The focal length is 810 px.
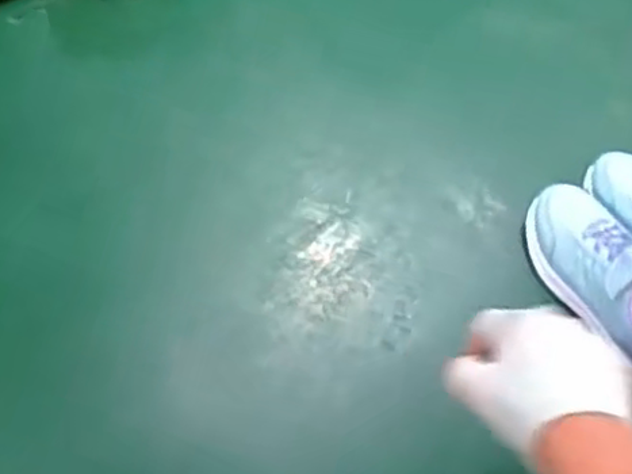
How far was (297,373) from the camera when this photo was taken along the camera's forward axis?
0.691 metres

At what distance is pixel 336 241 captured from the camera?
751 mm

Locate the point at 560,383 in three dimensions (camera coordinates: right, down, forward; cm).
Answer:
(13.1, 7.7, 47.5)

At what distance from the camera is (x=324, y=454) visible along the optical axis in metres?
0.658

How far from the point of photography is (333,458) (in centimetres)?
65.6

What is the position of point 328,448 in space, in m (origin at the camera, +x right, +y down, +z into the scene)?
(0.007, 0.158, 0.659)

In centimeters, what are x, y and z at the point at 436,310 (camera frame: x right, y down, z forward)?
(9.9, 5.9, 71.3)

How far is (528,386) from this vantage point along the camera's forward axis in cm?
48.0

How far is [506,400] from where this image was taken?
0.481m

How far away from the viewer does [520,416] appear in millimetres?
468

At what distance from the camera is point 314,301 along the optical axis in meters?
0.721

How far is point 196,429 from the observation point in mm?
681
